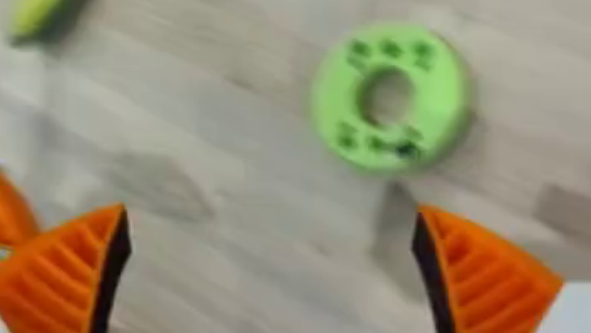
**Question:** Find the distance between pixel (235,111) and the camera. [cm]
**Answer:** 43.1cm.

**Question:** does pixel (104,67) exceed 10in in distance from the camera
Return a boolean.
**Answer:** True

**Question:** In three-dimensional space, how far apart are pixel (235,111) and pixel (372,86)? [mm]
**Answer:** 104mm.

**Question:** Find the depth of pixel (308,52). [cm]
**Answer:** 40.6cm.

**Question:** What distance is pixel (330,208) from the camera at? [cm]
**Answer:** 40.2cm.

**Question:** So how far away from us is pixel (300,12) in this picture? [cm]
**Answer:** 40.8cm.

